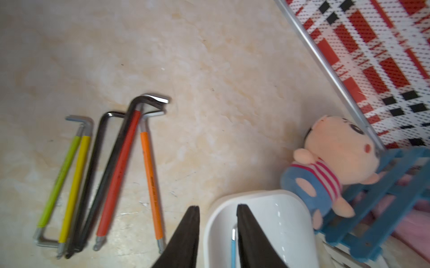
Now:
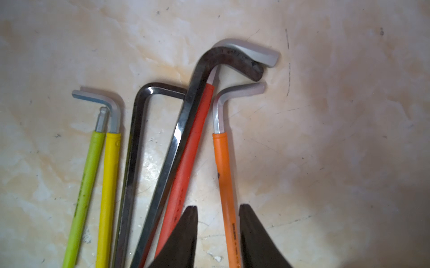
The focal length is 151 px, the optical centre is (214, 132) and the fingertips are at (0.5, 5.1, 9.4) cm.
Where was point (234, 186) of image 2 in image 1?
[153, 159]
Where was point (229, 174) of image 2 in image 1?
[150, 152]
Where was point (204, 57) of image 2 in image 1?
[134, 100]
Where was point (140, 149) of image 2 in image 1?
[100, 144]
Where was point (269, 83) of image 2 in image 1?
[167, 110]
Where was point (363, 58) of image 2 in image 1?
[207, 99]
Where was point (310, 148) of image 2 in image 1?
[190, 138]
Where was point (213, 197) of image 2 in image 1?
[141, 168]
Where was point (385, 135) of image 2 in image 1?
[223, 130]
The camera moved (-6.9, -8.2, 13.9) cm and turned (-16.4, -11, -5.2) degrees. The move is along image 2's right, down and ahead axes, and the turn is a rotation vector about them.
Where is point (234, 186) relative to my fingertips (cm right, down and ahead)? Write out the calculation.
In image 1: (153, 159)
Lens distortion: small
Without the rotation = (153, 159) rotated by (16.4, 11, 5.2) degrees = (185, 111)
Parallax in y = 111 - 186 = -75 px
Pixels from centre = 111 - 132 = -21 px
Depth = (focal length * move down - pixels from centre * move ahead) / parallax = (151 * (-8.2) - (-21) * 13.9) / (-75) = (-1238.2 - (-291.9)) / (-75) = -946.3 / (-75) = 12.6 cm
Right of the camera: about 1.6 cm
Down from the camera: about 4.2 cm
From the fingertips = (right, down, depth) - fingertips = (1.6, 4.2, 12.6) - (0.5, 5.1, 9.4) = (1.1, -0.9, 3.2) cm
If I closed now, would that point be between the fingertips? no
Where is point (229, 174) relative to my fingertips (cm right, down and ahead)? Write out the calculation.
In image 1: (150, 152)
Lens distortion: small
Without the rotation = (150, 152) rotated by (16.4, 11, 5.2) degrees = (182, 104)
Parallax in y = 104 - 174 = -70 px
Pixels from centre = 104 - 132 = -28 px
Depth = (focal length * move down - pixels from centre * move ahead) / parallax = (151 * (-8.2) - (-28) * 13.9) / (-70) = (-1238.2 - (-389.2)) / (-70) = -849 / (-70) = 12.1 cm
Right of the camera: about 1.2 cm
Down from the camera: about 3.1 cm
From the fingertips = (right, down, depth) - fingertips = (1.2, 3.1, 12.1) - (0.5, 5.1, 9.4) = (0.7, -2.0, 2.7) cm
If I closed now, would that point be between the fingertips? no
